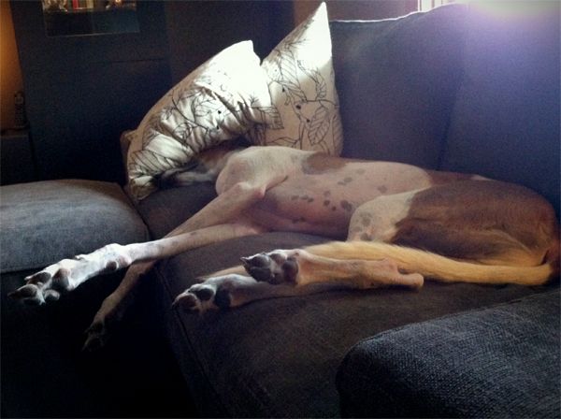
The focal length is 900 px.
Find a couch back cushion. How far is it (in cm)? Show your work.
Pixel: (398, 83)
Edge pixels: (380, 158), (415, 14)
Span in the image = √((415 - 380)² + (158 - 14)²) = 148 px
Actual span ≈ 36.3 cm
Distance = focal length × actual span / span in the image = 900 × 36.3 / 148 = 220.7 cm
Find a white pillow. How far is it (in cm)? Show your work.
Pixel: (200, 116)
Edge pixels: (129, 172), (258, 67)
Span in the image = √((258 - 129)² + (172 - 67)²) = 166 px
Actual span ≈ 45.2 cm
Distance = focal length × actual span / span in the image = 900 × 45.2 / 166 = 245.1 cm
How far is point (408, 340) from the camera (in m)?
1.293
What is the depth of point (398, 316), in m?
1.541
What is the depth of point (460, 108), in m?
2.053
